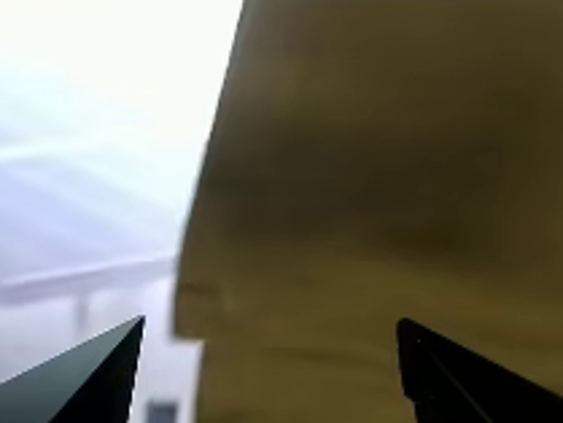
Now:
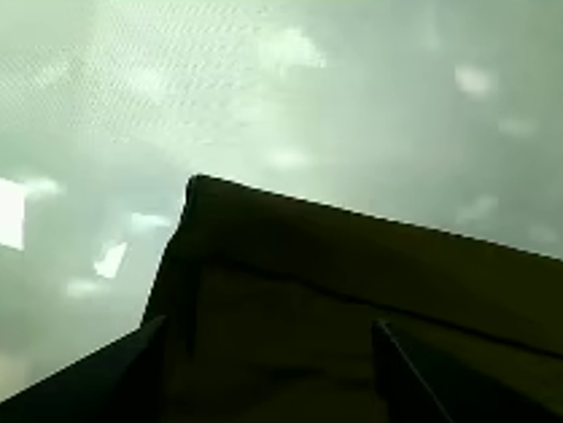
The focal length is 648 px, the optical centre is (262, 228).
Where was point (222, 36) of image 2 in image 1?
[198, 100]
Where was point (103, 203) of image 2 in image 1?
[84, 307]
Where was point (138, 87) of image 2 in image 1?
[98, 176]
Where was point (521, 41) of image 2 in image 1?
out of view
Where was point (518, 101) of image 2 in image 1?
out of view
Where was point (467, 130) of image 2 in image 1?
out of view
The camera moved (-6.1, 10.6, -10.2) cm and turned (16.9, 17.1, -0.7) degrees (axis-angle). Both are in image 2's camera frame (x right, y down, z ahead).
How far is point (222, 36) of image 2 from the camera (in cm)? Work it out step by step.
In image 1: (198, 100)
Lens distortion: small
With the camera's turn undone = (198, 100) rotated by (-16.9, -17.1, 0.7) degrees = (-8, 290)
Shift in y = 290 − 36 = 254 px
Pixels from centre = 290 − 228 = 62 px
Depth = (focal length × move down − pixels from centre × move ahead) / shift = (648 × 10.6 − 62 × (-10.2)) / 254 = (6868.8 − (-632.4)) / 254 = 7501.2 / 254 = 29.5 cm
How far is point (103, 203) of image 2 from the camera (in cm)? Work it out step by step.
In image 1: (84, 307)
Lens distortion: small
With the camera's turn undone = (84, 307) rotated by (-16.9, -17.1, 0.7) degrees = (-184, 541)
Shift in y = 541 − 203 = 338 px
Pixels from centre = 541 − 228 = 313 px
Depth = (focal length × move down − pixels from centre × move ahead) / shift = (648 × 10.6 − 313 × (-10.2)) / 338 = (6868.8 − (-3192.6)) / 338 = 10061.4 / 338 = 29.8 cm
